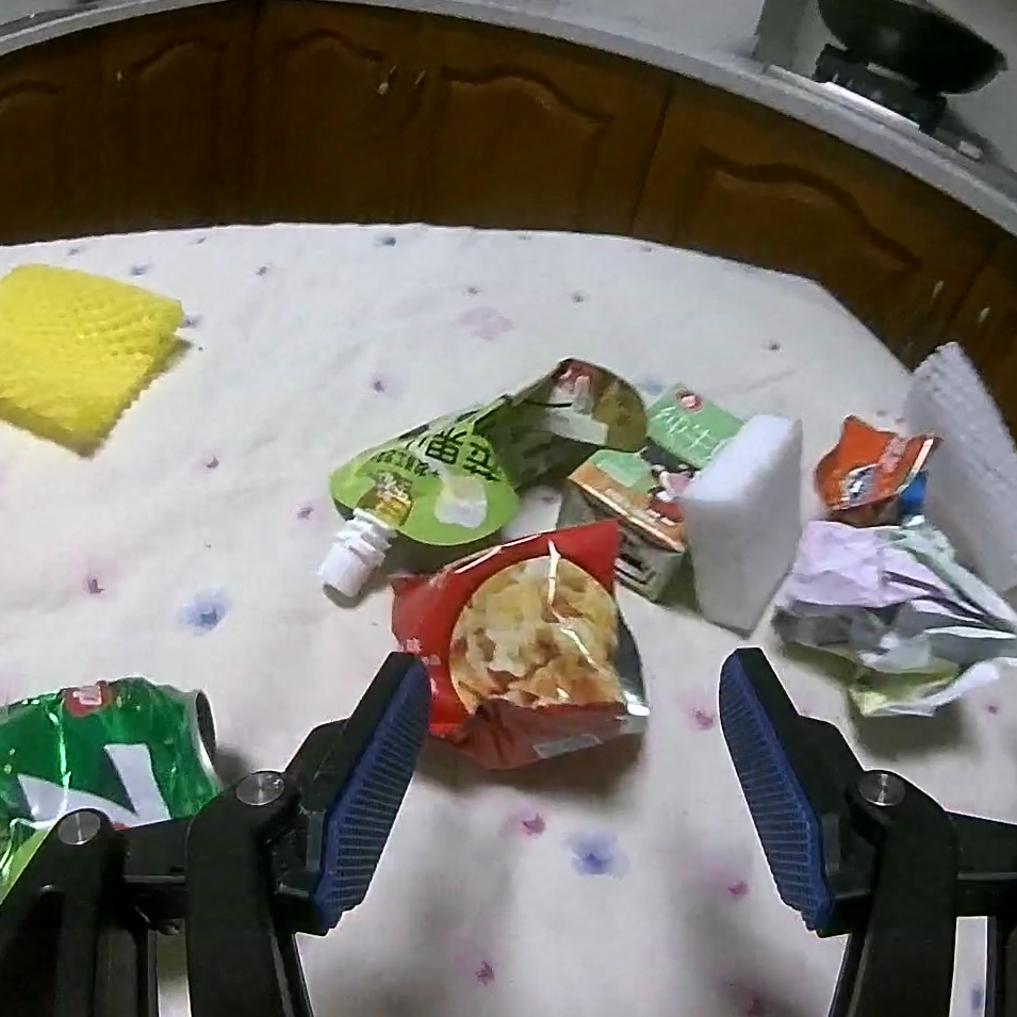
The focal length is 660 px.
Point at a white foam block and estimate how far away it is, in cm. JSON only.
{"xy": [745, 501], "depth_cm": 20.4}
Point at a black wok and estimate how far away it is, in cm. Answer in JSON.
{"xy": [894, 29], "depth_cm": 68.7}
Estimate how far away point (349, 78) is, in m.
0.95
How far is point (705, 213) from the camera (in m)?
0.81
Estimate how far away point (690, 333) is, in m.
0.36
